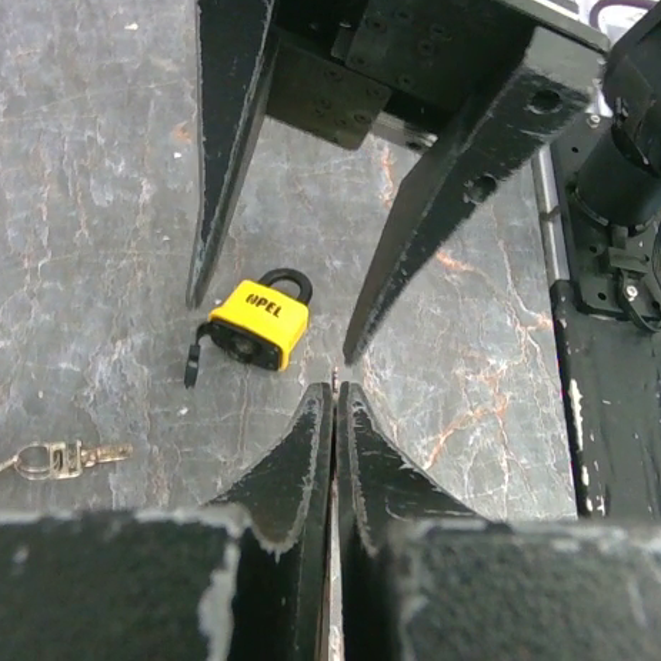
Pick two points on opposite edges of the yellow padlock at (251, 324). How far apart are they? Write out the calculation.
Physical span ≈ 6.4 cm
Edges: (195, 335), (308, 314)
Span in the image = √((308 − 195)² + (335 − 314)²) = 115 px
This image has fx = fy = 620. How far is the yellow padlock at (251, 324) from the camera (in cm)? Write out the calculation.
Distance from the camera = focal length × physical span ÷ span in the image = 620 × 6.4 ÷ 115 = 34.5 cm
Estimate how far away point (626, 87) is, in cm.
37.3
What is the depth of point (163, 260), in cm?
38.3
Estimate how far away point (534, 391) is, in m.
0.379
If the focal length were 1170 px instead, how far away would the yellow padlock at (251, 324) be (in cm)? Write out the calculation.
Distance from the camera = focal length × physical span ÷ span in the image = 1170 × 6.4 ÷ 115 = 65.1 cm
